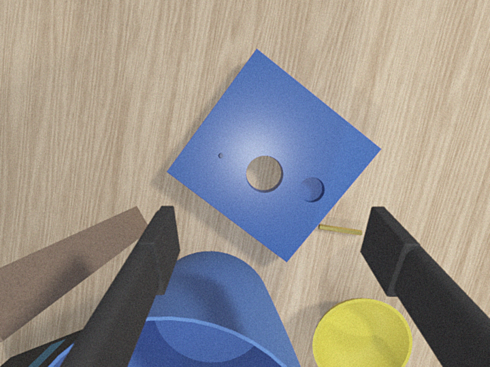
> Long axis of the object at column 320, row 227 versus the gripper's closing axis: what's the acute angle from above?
8°
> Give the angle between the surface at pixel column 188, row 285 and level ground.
82°
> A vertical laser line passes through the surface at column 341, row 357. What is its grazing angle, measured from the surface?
51°
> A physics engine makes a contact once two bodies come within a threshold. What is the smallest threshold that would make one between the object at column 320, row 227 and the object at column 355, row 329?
0.058 m
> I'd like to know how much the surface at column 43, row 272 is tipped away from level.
90°
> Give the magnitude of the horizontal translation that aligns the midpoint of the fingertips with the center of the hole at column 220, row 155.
0.047 m
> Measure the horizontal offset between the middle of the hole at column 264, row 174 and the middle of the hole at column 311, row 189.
0.046 m
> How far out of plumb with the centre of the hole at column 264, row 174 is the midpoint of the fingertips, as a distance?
0.014 m
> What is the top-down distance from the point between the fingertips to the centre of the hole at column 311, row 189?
0.048 m
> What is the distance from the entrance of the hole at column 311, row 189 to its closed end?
0.009 m
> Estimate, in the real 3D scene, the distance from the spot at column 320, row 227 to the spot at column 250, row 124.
0.121 m
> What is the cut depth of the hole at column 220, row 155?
0.009 m
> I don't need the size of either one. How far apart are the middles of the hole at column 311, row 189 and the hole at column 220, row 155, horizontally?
0.089 m
